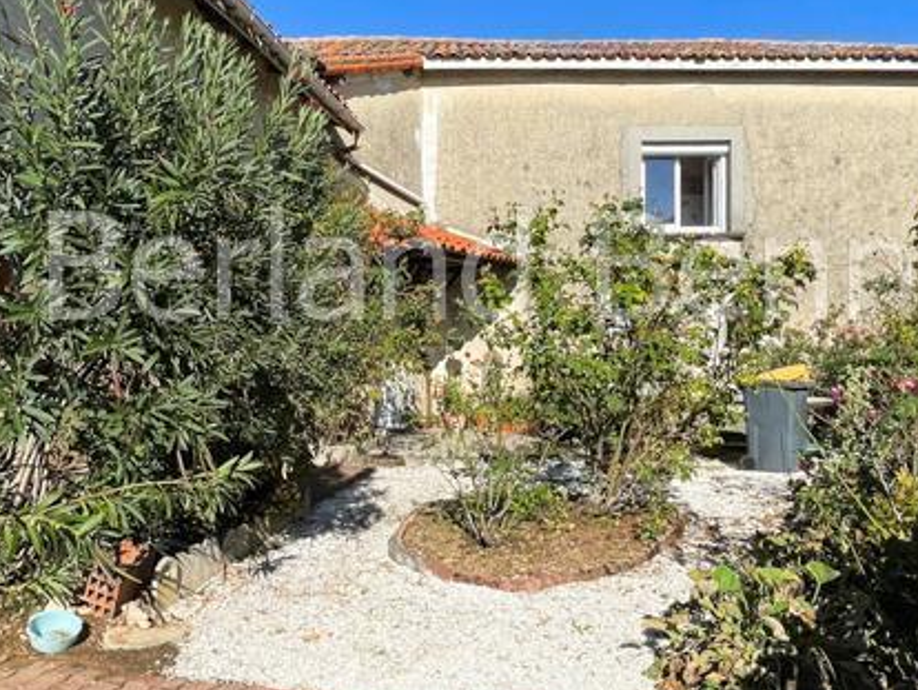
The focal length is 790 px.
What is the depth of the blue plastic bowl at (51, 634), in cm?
438.3
